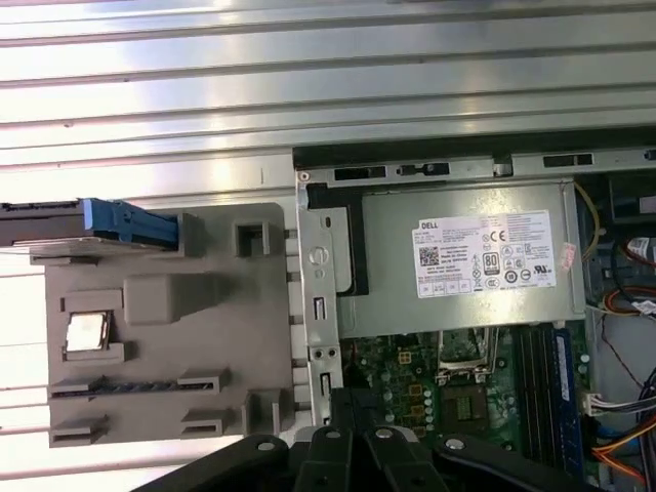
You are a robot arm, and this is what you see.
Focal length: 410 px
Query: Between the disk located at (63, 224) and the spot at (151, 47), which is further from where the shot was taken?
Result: spot at (151, 47)
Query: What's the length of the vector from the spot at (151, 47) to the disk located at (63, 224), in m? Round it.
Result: 0.24
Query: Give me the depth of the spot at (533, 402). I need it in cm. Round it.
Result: 35
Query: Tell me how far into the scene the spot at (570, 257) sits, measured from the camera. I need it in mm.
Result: 222
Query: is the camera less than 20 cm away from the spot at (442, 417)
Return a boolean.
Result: False
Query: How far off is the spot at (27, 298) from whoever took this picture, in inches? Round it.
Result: 15
